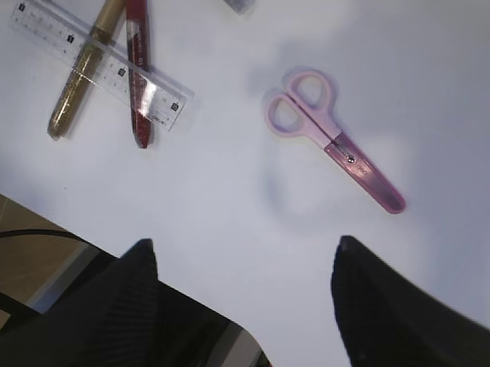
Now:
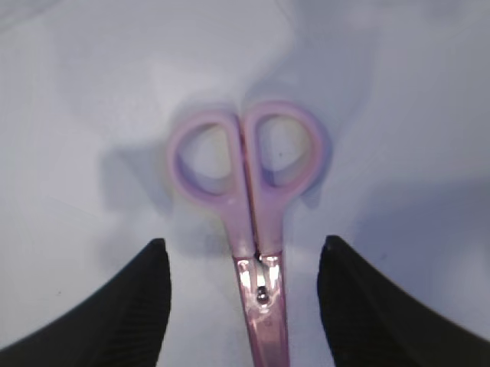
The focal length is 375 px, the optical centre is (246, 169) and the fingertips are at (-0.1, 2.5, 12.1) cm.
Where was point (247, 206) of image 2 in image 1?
[313, 120]
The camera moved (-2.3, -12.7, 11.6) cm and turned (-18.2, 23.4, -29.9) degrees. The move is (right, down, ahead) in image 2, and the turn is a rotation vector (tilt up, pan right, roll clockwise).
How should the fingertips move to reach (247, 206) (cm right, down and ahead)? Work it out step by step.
In image 1: (313, 120)
Lens distortion: small
Corrected for the turn = (313, 120) rotated by (18.2, -23.4, 29.9) degrees = (213, -3)
Parallax in y = -3 - 206 = -209 px
Pixels from centre = -3 - 169 = -172 px
Depth = (focal length * move down - pixels from centre * move ahead) / parallax = (375 * (-12.7) - (-172) * 11.6) / (-209) = (-4762.5 - (-1995.2)) / (-209) = -2767.3 / (-209) = 13.2 cm
Right of the camera = (x - centre x) * depth / focal length = (247 - 246) * 13.2 / 375 = 0.0 cm
Down from the camera = (y - centre y) * depth / focal length = (206 - 169) * 13.2 / 375 = 1.3 cm
Offset = (right, down, depth) - fingertips = (0.0, 1.3, 13.2) - (-0.1, 2.5, 12.1) = (0.1, -1.2, 1.1) cm
If I closed now, would that point be between the fingertips? maybe
